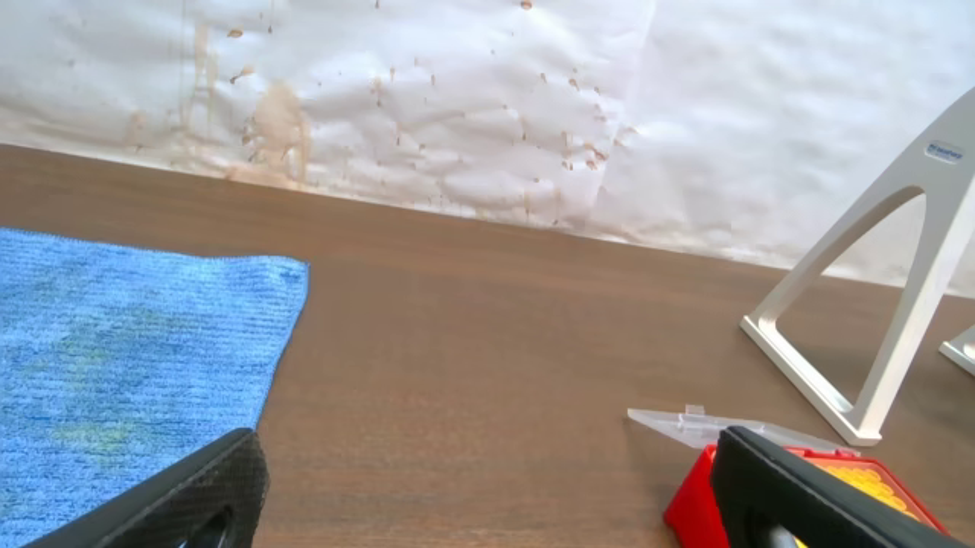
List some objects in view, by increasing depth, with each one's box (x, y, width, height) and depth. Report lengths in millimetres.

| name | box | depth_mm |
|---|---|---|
| red plastic box | [664, 444, 284, 104] | 280 |
| blue cloth | [0, 228, 308, 318] | 303 |
| white plastic stand | [740, 90, 235, 356] | 369 |
| white plastic stand | [940, 326, 35, 48] | 575 |

